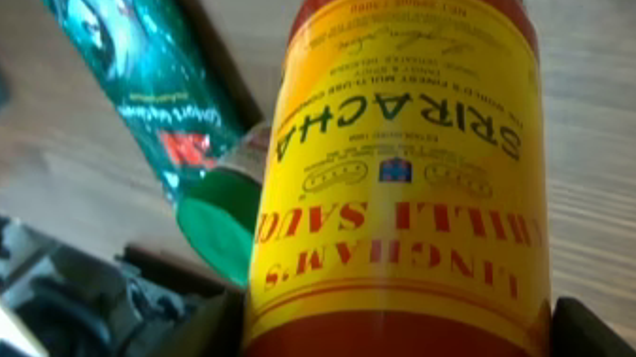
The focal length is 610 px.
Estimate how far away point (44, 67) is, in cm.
49.4
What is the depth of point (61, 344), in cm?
222.6
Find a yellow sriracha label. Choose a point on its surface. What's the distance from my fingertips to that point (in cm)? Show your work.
Where the fingertips would meet: at (394, 327), depth ~ 9.5 cm
Yellow sriracha label: at (399, 229), depth ~ 8.3 cm
Forward = object depth - fingertip depth = 8.3 - 9.5 = -1.2 cm
Right of the fingertips ~ 0.1 cm
Down from the fingertips ~ -1.8 cm
Straight-line distance = sqrt(forward**2 + right**2 + down**2) = sqrt((-1.2)**2 + 0.1**2 + (-1.8)**2) = 2.2 cm
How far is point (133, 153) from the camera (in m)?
0.506
